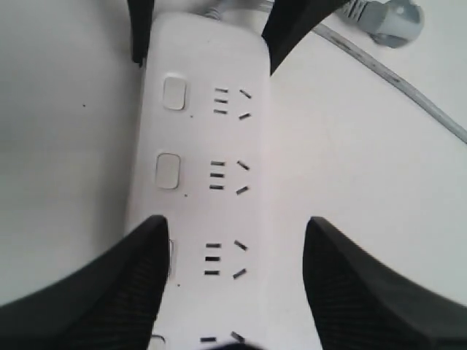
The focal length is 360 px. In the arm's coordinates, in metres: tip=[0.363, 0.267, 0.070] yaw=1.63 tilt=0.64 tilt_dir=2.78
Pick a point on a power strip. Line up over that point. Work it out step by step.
Power strip: pixel (197, 171)
Spot straight below the gripper: (198, 253)
Gap right in the image: about -0.002 m
Gap up in the image: about 0.040 m
Image right, in the arm's axes = (cos(yaw), sin(yaw)) = (cos(1.63), sin(1.63)) = (-0.059, 0.998)
Image up, in the arm's axes = (-sin(yaw), cos(yaw)) = (-0.998, -0.059)
Move = gap right * image right + gap up * image up = -0.002 * (-0.059, 0.998) + 0.040 * (-0.998, -0.059) = (-0.040, -0.004) m
Goal = tip + move = (0.363, 0.267) + (-0.040, -0.004) = (0.323, 0.263) m
Length of the move = sqrt((-0.040)^2 + (-0.004)^2) = 0.040 m
Lined up before moving (within 0.02 m)? 0.040 >= 0.02, so no
